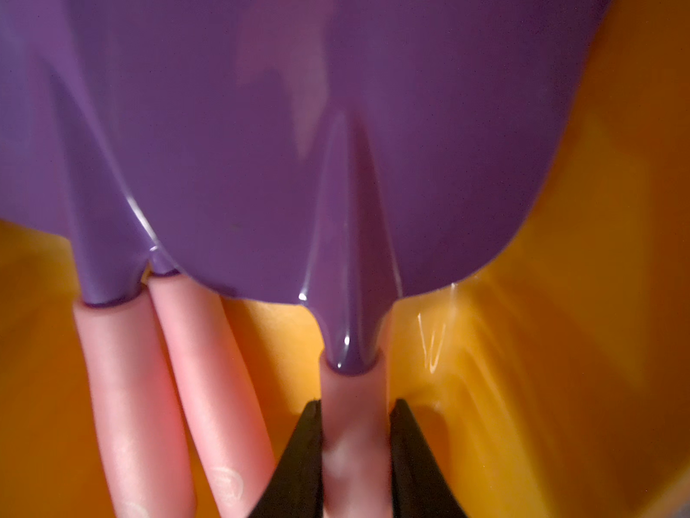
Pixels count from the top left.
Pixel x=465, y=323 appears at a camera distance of 0.108 m.
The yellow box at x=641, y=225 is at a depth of 0.047 m.
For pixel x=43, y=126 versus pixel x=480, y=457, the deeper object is pixel x=480, y=457.
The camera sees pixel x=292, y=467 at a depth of 0.069 m.
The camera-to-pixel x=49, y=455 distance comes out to 0.099 m.
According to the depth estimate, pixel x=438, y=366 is 0.125 m from the camera.
